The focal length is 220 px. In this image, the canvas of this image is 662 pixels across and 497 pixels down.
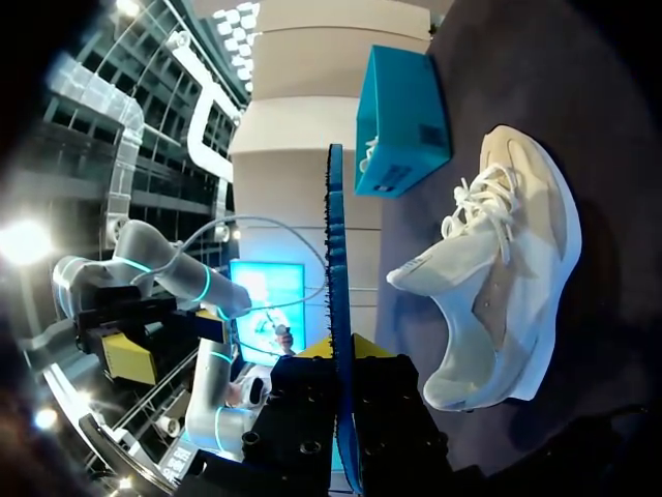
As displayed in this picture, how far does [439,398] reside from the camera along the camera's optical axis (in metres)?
0.151

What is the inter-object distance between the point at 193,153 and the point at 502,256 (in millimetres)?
6010

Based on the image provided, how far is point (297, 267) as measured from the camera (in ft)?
5.565

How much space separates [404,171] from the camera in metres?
0.437

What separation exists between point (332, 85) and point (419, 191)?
186.8 centimetres

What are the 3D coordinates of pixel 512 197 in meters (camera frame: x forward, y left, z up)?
(0.130, -0.132, 0.045)

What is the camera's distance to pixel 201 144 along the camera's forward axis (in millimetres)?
4111

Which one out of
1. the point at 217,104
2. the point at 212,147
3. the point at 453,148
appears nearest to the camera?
the point at 453,148

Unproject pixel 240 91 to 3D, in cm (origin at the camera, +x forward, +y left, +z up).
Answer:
(463.8, 316.3, 492.9)

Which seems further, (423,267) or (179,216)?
(179,216)

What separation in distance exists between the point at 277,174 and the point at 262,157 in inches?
7.72

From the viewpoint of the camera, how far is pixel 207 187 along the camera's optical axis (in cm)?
564.2

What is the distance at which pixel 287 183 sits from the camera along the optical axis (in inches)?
67.27

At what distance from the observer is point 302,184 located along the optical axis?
67.77 inches

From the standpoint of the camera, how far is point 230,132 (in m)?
5.469

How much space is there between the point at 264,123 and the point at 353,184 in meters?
0.984

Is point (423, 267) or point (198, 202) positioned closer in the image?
point (423, 267)
